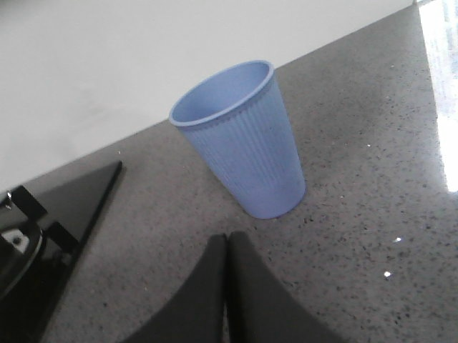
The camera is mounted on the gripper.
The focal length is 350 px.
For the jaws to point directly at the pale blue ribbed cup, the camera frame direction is up.
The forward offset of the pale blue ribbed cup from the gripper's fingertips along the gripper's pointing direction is 11.5 cm.
